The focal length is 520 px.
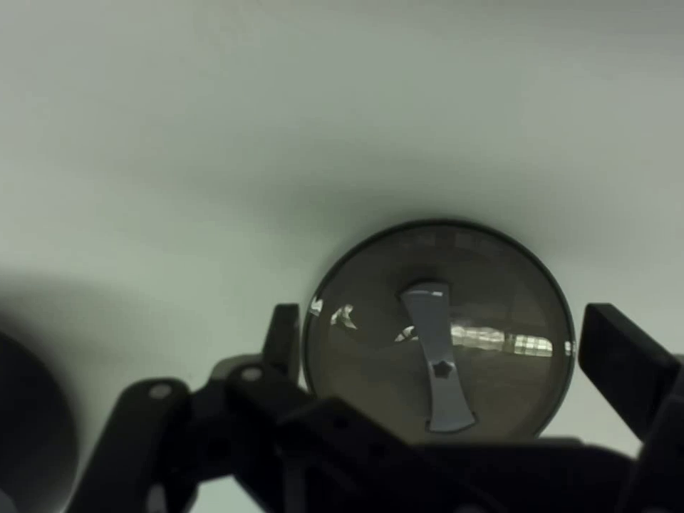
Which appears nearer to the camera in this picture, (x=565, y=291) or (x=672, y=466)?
(x=672, y=466)

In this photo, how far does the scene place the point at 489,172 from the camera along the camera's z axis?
209 mm

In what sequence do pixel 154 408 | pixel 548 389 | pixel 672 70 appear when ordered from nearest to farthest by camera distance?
pixel 154 408
pixel 672 70
pixel 548 389

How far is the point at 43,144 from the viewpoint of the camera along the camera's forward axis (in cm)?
21.4

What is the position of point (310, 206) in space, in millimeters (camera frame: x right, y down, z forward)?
(-13, -20, 215)

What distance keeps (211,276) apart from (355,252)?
0.06 metres

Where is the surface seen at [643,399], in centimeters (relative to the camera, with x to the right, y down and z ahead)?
(7.4, 3.5, 12.9)

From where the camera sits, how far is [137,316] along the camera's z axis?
22.7 cm

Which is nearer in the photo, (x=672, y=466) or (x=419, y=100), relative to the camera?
(x=672, y=466)

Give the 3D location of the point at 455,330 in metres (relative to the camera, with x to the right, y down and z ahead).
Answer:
(0.047, 0.031, 0.219)

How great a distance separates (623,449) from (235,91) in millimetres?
224

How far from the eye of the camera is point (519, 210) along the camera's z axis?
0.21m

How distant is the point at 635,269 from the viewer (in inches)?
8.42

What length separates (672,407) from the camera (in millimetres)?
97

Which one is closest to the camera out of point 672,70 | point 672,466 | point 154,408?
point 672,466

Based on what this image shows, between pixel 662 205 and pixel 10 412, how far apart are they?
0.26 metres

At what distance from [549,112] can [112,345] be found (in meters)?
0.21

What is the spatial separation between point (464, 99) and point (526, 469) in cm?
15.1

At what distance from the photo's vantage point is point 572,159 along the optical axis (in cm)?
20.6

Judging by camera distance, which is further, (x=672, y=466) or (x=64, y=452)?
(x=64, y=452)

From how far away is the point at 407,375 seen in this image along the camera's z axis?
0.22 m

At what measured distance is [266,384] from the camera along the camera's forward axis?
112 millimetres

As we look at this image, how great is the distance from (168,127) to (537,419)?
0.646 feet
